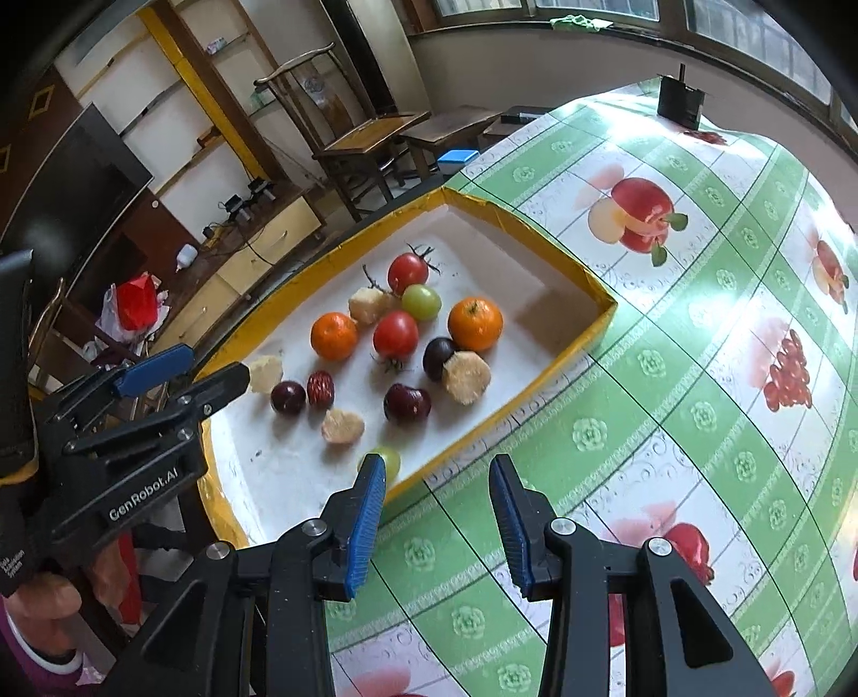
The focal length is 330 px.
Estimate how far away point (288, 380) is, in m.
0.237
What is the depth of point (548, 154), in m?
0.252
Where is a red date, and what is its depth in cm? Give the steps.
Position in the image: (320, 388)
Edges: (320, 370), (320, 410)
Apparent span = 410 - 370 = 40 px
Physical span ≈ 2.9 cm
Depth = focal length × physical span / apparent span = 330 × 2.9 / 40 = 23.9 cm
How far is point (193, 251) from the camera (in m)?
1.424
